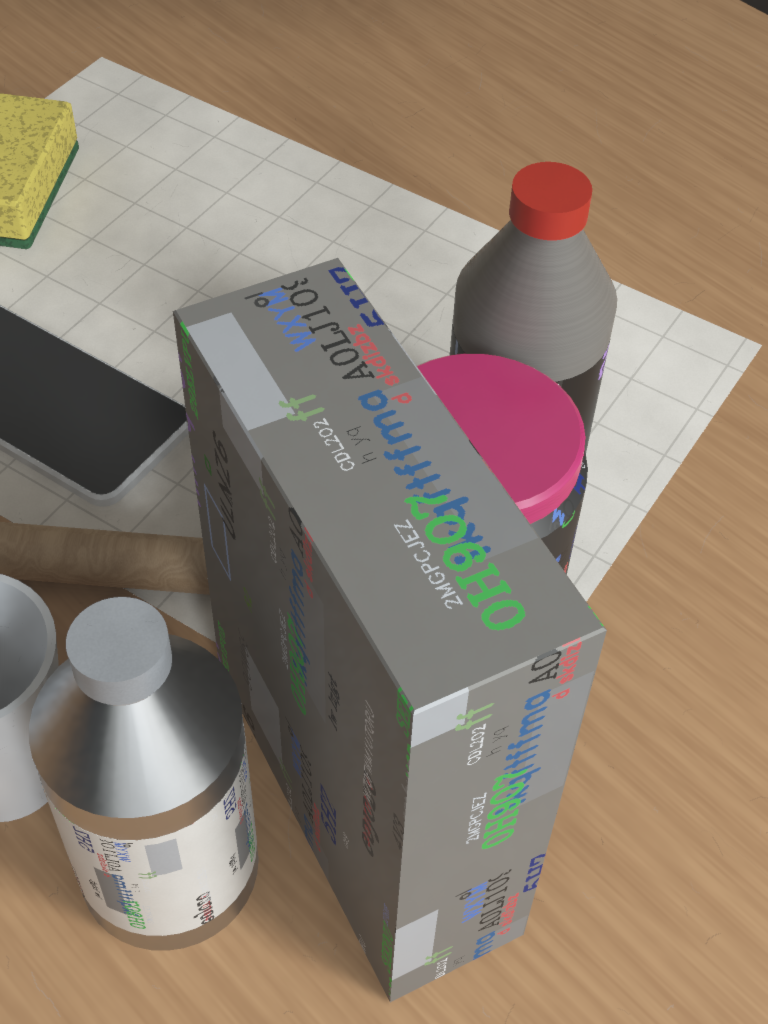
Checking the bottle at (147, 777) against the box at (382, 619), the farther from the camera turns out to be the bottle.
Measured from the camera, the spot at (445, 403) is 52.2 cm away.
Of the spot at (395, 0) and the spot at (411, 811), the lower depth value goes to the spot at (411, 811).
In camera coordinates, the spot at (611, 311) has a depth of 55.1 cm.
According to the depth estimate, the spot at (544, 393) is 52.6 cm from the camera.
